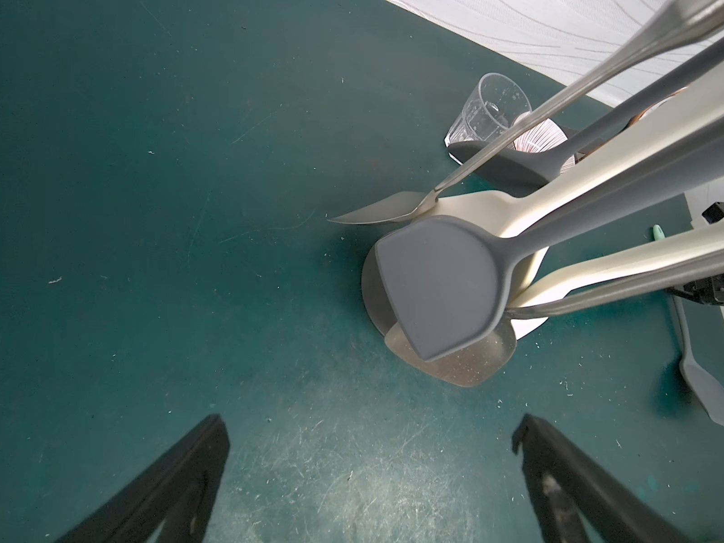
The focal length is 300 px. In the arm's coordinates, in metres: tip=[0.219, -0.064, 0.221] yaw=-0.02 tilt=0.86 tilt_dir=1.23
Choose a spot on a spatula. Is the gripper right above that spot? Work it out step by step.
Spatula: pixel (684, 21)
Going straight down, the gripper lands at: (295, 394)
Gap right in the picture ≈ 0.094 m
Gap up in the picture ≈ 0.125 m
Picture right, in the arm's axes = (cos(yaw), sin(yaw)) = (cos(-0.02), sin(-0.02)) = (1.000, -0.020)
Picture up, in the arm's axes = (-sin(yaw), cos(yaw)) = (0.020, 1.000)
Move = gap right × picture right + gap up × picture up = 0.094 × (1.000, -0.020) + 0.125 × (0.020, 1.000) = (0.097, 0.123) m
New position = tip + move = (0.219, -0.064) + (0.097, 0.123) = (0.316, 0.059) m
Length of the move = √(0.097² + 0.123²) = 0.157 m
Lined up (within 0.02 m)? 0.157 ≥ 0.02, so no
